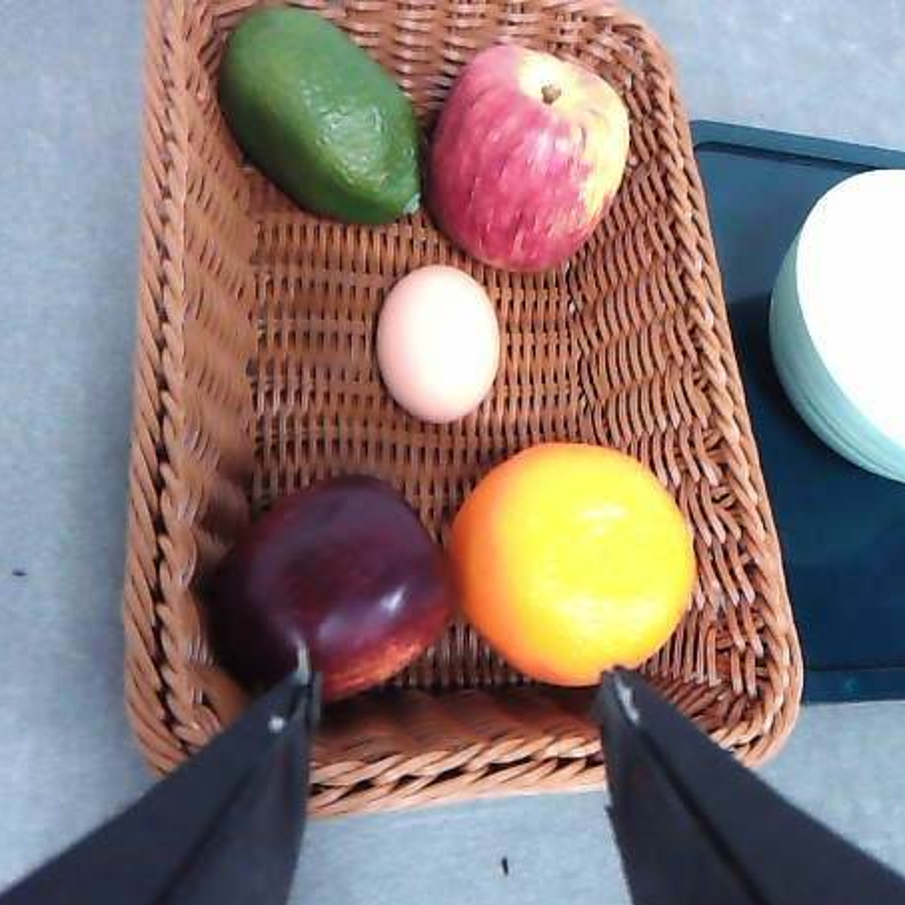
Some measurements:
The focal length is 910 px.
From where the picture was taken, the bright orange round fruit seen at <574, 564> is about 0.265 m away.
Measured from the camera, the green avocado seen at <320, 118> is 0.309 m away.
The distance between the camera and the dark purple-red fruit seen at <338, 574> comes out to 0.244 m.
As far as I can tell, the red-yellow apple seen at <530, 148> is 0.306 m from the camera.
The physical width of the green avocado seen at <320, 118> comes out to 0.054 m.
A grasp on the bright orange round fruit seen at <574, 564> requires a jaw opening of about 0.072 m.
The width across the dark purple-red fruit seen at <338, 574> works out to 0.067 m.
